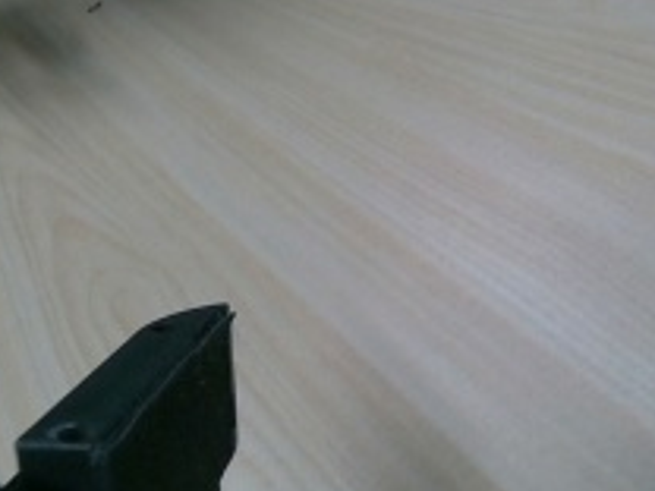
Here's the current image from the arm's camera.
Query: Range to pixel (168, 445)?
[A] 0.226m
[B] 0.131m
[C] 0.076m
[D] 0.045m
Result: C
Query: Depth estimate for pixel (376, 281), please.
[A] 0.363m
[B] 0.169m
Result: B
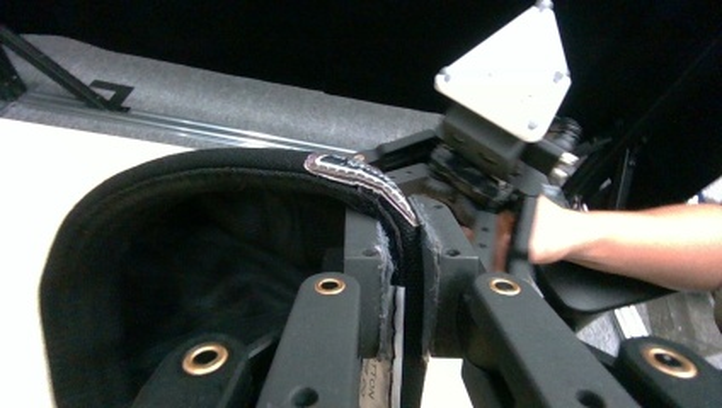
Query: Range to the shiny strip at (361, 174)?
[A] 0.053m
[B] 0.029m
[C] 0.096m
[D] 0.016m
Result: C
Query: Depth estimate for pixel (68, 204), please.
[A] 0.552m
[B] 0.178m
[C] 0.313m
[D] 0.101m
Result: C
